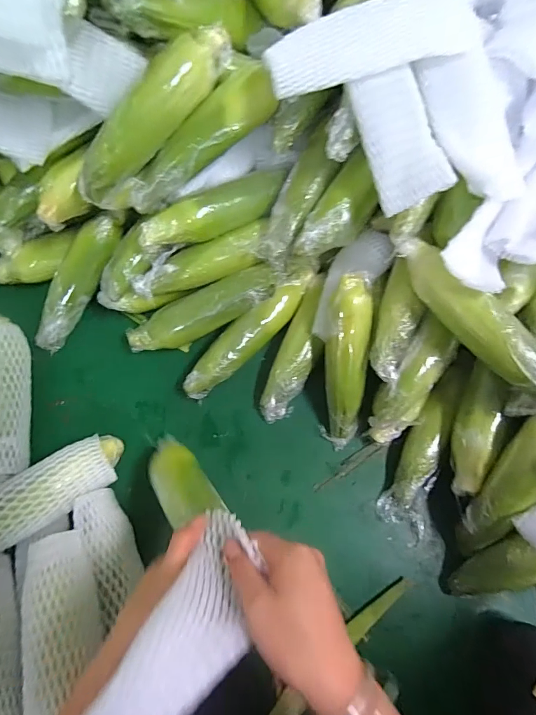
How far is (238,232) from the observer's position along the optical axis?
1.703ft

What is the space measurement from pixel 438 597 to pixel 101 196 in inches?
24.76

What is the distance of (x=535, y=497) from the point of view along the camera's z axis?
0.428 m

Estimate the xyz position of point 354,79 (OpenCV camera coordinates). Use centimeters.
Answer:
(9.0, -28.9, 41.4)

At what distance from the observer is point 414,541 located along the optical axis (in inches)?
20.18

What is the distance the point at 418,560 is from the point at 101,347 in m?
0.517

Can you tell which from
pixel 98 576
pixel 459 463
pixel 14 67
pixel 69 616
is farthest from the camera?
pixel 459 463

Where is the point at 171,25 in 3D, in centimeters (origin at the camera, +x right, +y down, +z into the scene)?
(-10.1, -34.6, 41.2)

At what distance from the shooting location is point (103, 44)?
15.37 inches

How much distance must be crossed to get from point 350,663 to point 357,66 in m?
0.528

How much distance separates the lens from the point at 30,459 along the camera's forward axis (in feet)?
1.656

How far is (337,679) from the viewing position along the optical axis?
0.850 feet

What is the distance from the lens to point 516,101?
17.77 inches

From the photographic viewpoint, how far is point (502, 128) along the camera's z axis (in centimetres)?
41.2

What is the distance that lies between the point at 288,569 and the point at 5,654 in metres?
0.318

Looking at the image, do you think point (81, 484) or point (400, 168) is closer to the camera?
point (400, 168)

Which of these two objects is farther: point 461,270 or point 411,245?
point 411,245

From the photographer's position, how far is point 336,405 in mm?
521

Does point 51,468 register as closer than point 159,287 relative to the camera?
Yes

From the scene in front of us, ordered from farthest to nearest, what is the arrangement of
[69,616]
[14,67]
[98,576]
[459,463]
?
1. [459,463]
2. [98,576]
3. [69,616]
4. [14,67]

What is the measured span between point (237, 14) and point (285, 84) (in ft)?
0.514

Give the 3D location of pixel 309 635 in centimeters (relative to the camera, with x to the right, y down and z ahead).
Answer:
(2.8, 18.7, 26.9)

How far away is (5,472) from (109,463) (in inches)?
4.52
